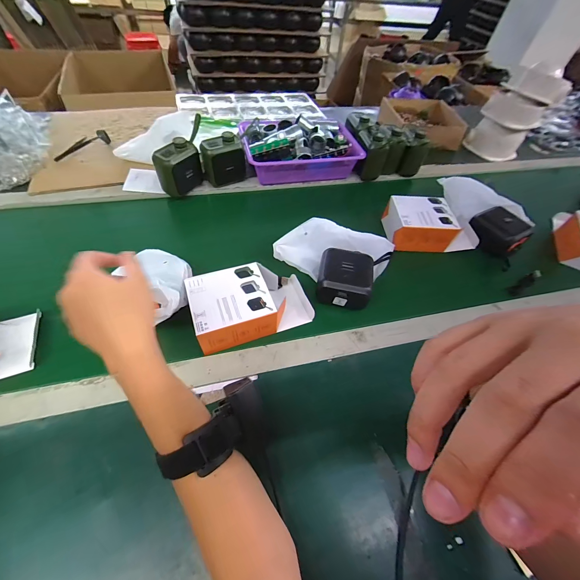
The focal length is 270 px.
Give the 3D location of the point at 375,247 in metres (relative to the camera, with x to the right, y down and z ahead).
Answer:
(0.157, -0.078, 0.497)

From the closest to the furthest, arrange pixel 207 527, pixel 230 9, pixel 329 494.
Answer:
1. pixel 207 527
2. pixel 329 494
3. pixel 230 9

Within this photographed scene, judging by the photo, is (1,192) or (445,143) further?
(445,143)

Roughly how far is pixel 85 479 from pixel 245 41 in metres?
2.107

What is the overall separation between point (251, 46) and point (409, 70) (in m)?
0.923

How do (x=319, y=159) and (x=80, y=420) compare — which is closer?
(x=80, y=420)

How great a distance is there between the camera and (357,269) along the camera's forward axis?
1.440ft

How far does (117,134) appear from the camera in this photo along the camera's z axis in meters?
0.718

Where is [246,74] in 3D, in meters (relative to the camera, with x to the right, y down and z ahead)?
(-0.273, -1.361, 1.719)

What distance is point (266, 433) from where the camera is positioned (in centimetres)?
32.4

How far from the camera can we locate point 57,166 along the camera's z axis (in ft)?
2.047

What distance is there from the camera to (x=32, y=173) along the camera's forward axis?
590 millimetres

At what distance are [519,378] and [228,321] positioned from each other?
0.313 m

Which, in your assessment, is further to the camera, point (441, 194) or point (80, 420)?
point (441, 194)

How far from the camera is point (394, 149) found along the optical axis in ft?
2.180

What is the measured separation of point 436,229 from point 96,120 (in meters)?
0.903

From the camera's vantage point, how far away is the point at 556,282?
0.636 meters

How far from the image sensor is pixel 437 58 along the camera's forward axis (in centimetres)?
157.6

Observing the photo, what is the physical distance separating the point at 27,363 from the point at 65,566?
239 mm

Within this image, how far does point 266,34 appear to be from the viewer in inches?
62.54

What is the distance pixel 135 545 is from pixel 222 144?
0.642 metres

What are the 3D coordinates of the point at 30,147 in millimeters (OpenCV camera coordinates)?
(-575, -315, 603)

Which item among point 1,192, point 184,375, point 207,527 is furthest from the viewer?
point 1,192
